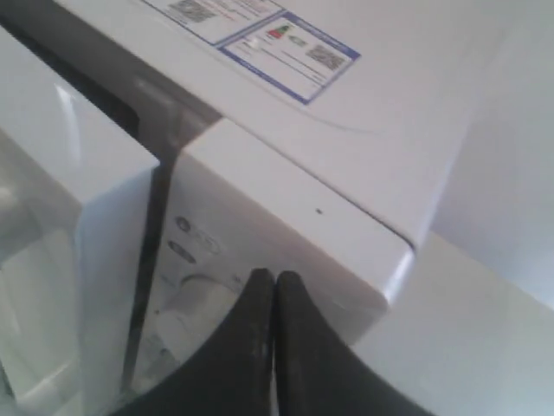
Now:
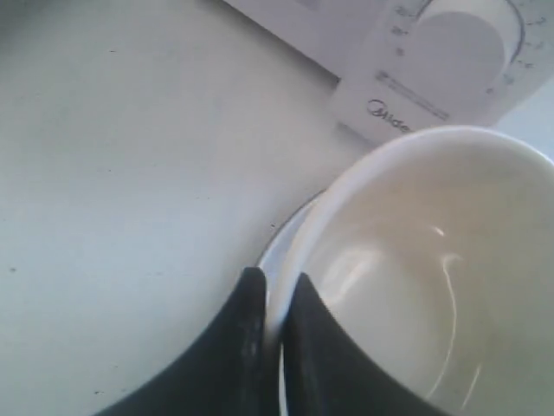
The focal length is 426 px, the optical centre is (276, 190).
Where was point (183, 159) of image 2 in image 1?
out of view
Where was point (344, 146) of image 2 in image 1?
hidden
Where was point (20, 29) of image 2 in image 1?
out of view
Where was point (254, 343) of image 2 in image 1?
on the gripper
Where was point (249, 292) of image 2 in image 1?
on the gripper
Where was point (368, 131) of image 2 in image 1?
hidden
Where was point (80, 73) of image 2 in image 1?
out of view
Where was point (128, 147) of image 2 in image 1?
out of view
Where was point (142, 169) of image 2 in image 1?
out of view
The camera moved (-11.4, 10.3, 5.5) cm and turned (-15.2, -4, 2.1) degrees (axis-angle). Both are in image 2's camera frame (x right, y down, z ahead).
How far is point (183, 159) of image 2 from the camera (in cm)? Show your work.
Same point in image 1: out of view, so can't triangulate
Depth ≈ 28.0 cm
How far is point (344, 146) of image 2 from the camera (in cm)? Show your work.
Same point in image 1: hidden, so can't triangulate
Depth ≈ 31.0 cm
